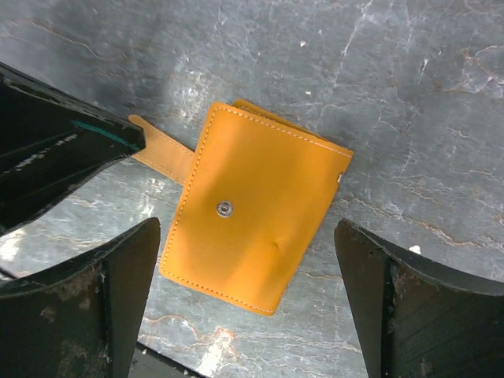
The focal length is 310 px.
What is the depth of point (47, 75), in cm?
18.0
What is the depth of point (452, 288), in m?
0.068
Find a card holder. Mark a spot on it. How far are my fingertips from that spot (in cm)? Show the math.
Where the fingertips would meet: at (246, 226), depth: about 14.9 cm
Card holder: at (261, 180), depth: about 16.4 cm
Ahead = object depth - fingertip depth = 16.4 - 14.9 = 1.5 cm
Right of the fingertips: about 0.8 cm
Down from the fingertips: about -2.3 cm
Total distance = sqrt(ahead^2 + right^2 + down^2) = sqrt(1.5^2 + 0.8^2 + (-2.3)^2) = 2.9 cm
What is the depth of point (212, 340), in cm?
20.8
